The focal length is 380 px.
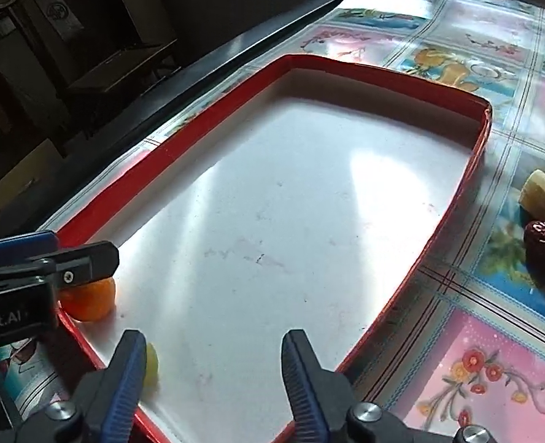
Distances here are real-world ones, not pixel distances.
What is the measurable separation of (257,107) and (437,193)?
0.178 m

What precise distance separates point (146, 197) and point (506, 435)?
0.916 ft

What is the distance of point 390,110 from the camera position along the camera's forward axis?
0.953 ft

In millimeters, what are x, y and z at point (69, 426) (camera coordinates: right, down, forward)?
(-40, 41, 59)

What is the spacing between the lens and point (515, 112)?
269mm

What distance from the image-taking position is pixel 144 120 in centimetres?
36.2

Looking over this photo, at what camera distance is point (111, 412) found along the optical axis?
6.8 cm

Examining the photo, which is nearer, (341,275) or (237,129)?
(341,275)

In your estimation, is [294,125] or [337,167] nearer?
[337,167]

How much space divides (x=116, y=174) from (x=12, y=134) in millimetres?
1806

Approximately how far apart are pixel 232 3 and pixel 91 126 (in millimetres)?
864

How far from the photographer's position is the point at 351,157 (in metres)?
0.263

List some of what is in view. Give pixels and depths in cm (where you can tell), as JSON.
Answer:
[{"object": "grape", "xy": [151, 363]}, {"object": "mandarin", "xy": [89, 299], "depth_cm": 19.5}]

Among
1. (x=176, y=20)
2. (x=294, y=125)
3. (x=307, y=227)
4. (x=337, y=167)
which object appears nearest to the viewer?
(x=307, y=227)

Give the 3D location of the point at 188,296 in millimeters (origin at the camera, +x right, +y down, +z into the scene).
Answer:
(-48, 43, 211)

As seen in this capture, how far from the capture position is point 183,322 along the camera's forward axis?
0.653 feet

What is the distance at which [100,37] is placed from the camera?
1.458 m

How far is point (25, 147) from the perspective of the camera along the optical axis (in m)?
1.458
